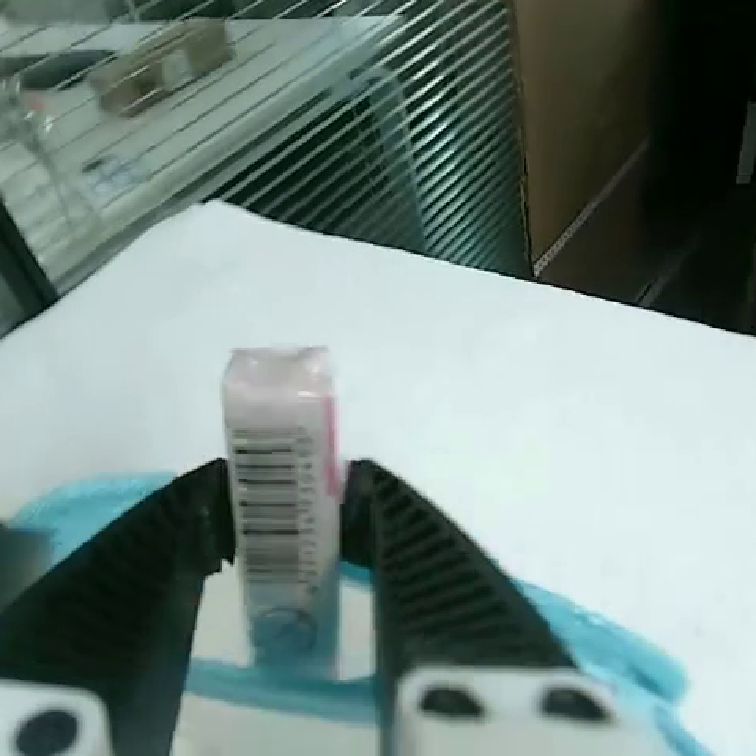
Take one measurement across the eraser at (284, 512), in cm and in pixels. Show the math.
Actual size ≈ 1.9 cm
Opposite edges: (233, 517), (339, 507)
Size in pixels = sqrt((339 - 233)^2 + (517 - 507)^2) = 106 px
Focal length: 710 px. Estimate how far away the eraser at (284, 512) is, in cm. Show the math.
Distance from the camera = focal length * actual size / size in pixels = 710 * 1.9 / 106 = 12.7 cm
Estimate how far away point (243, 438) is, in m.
0.12
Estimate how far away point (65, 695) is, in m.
0.08
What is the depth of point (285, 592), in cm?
13.6
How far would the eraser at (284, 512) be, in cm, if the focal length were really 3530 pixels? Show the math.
Distance from the camera = focal length * actual size / size in pixels = 3530 * 1.9 / 106 = 63.3 cm
